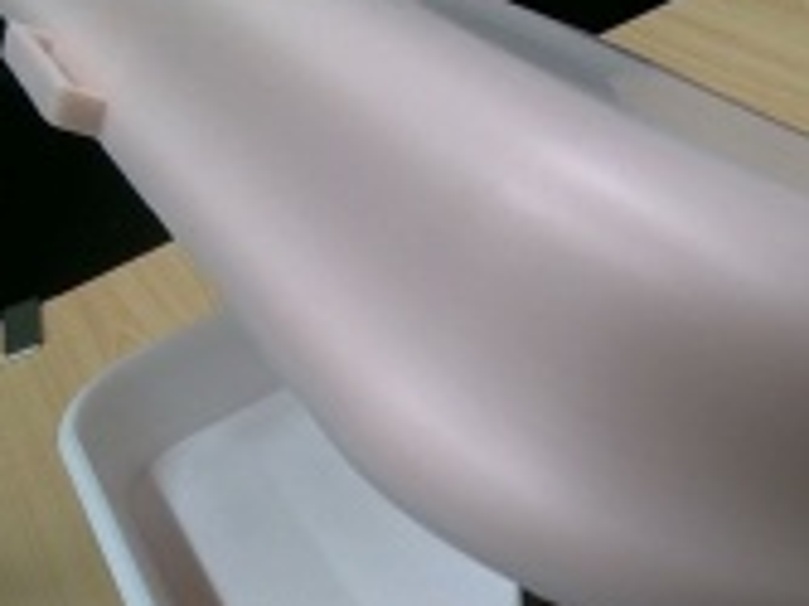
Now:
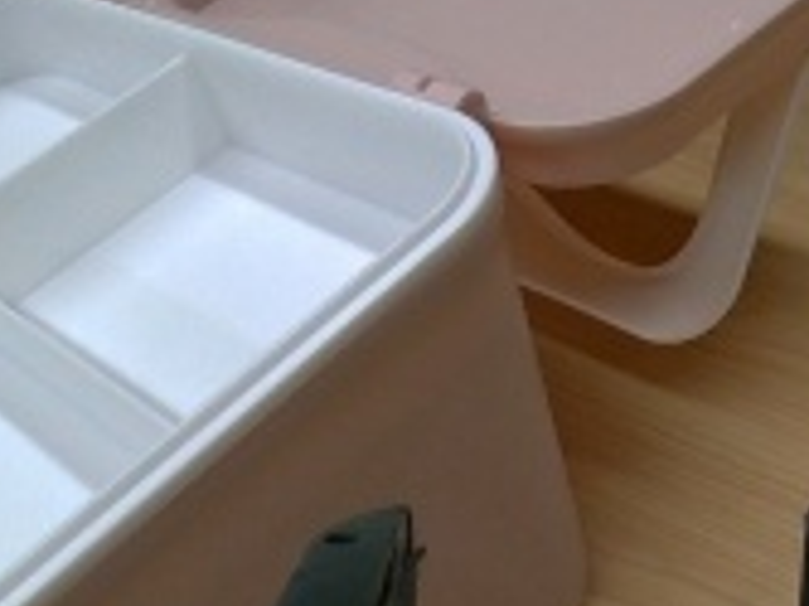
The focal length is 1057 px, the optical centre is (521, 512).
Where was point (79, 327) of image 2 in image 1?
hidden
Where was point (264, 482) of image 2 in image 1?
out of view
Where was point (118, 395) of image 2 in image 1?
out of view
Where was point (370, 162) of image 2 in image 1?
out of view
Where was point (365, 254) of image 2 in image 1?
out of view
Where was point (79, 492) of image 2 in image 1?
out of view
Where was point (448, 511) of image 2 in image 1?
out of view
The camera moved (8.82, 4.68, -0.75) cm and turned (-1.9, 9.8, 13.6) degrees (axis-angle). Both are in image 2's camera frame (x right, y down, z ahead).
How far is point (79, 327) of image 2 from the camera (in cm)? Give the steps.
Match in image 1: hidden, so can't triangulate
Depth ≈ 22.3 cm
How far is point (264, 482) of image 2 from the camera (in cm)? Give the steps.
Match in image 1: out of view, so can't triangulate
Depth ≈ 16.6 cm
